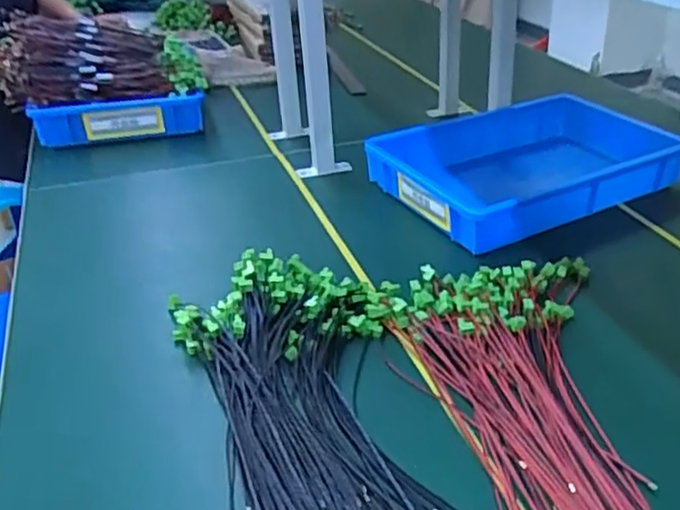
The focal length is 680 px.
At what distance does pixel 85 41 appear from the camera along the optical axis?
108.6 centimetres

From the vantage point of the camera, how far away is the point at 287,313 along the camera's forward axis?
2.419ft

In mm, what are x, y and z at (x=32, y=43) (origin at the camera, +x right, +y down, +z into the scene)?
(-452, -315, 1074)

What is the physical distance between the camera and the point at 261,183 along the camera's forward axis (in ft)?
3.46

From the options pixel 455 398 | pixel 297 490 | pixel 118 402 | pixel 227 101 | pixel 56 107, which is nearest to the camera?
pixel 297 490

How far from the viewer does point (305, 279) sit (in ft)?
2.54

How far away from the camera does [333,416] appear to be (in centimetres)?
63.1

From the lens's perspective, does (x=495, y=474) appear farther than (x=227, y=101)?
No

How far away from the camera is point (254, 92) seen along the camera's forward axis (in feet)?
4.34

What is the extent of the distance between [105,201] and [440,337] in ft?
2.15

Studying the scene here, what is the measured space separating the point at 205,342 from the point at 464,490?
300 millimetres

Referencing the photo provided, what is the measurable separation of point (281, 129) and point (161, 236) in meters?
0.26

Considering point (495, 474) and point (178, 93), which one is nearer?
point (495, 474)

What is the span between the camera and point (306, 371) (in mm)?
686

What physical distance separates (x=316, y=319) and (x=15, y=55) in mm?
681

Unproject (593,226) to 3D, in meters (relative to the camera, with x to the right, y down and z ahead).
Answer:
(0.362, -0.040, 0.929)

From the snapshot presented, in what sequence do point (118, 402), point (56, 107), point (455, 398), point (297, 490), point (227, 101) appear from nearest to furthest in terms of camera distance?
point (297, 490), point (455, 398), point (118, 402), point (56, 107), point (227, 101)

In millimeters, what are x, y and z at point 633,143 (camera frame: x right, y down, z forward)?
(487, -186, 1072)

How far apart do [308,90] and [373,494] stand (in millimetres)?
700

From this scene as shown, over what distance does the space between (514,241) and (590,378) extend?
0.23 meters

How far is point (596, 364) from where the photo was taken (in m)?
0.73

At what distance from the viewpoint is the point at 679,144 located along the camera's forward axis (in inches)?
37.32

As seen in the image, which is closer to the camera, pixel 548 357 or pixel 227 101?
pixel 548 357
